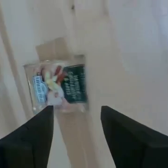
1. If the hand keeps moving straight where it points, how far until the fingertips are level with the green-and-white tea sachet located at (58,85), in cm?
7.1
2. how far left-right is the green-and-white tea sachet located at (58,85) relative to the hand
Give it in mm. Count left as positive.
+16
